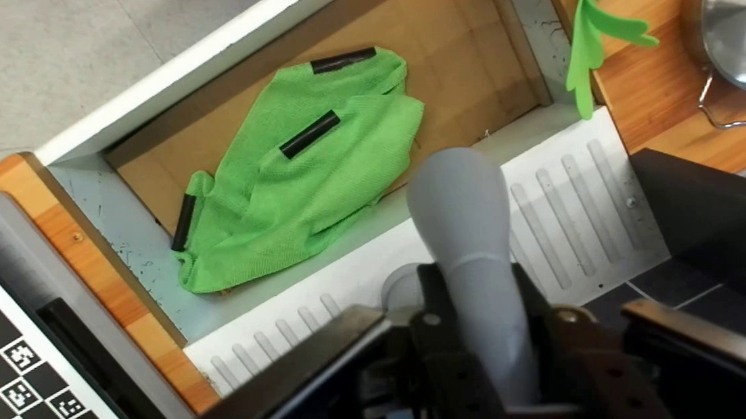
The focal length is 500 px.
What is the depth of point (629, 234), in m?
0.326
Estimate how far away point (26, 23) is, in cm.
79.1
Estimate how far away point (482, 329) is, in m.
0.122
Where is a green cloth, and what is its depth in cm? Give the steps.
Position in the image: (280, 205)
Endpoints: (193, 291), (397, 56)
Span in the image = √((397 − 193)² + (291 − 56)²) = 311 px
Actual span ≈ 23.3 cm
Distance from the camera = focal length × actual span ÷ span in the image = 500 × 23.3 ÷ 311 = 37.5 cm
